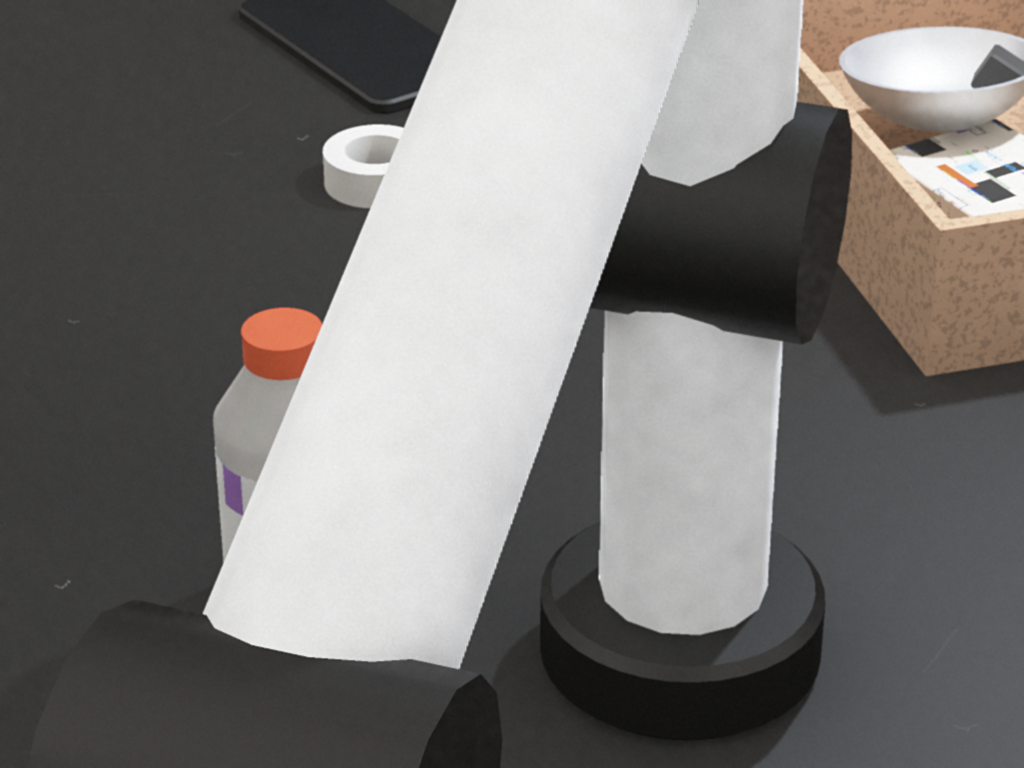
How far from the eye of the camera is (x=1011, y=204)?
125.8 centimetres

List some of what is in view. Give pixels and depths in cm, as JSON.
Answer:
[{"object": "phone", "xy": [351, 45], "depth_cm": 145.3}, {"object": "bowl", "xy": [931, 71], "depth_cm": 136.9}]

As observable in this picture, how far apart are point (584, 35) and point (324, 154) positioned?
0.638 meters

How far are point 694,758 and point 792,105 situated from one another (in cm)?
24.9

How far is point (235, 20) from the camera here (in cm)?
149.9

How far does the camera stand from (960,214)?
1256 millimetres

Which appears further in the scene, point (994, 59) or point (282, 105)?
point (282, 105)

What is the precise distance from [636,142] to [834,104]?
0.558 m

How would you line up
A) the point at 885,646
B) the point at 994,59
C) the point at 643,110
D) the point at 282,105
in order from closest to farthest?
1. the point at 643,110
2. the point at 885,646
3. the point at 994,59
4. the point at 282,105

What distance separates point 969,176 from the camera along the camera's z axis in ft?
4.203

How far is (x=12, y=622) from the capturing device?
1038 millimetres

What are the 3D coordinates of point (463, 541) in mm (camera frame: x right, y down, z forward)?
(-12, 38, 638)

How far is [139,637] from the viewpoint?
2.019ft

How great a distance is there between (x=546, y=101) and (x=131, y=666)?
0.610ft

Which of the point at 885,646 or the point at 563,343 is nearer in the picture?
the point at 563,343

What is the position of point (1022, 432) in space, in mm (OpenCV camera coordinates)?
(222, 21, 1148)

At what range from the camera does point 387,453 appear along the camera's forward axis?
63.5 centimetres

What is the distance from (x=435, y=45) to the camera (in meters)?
1.453
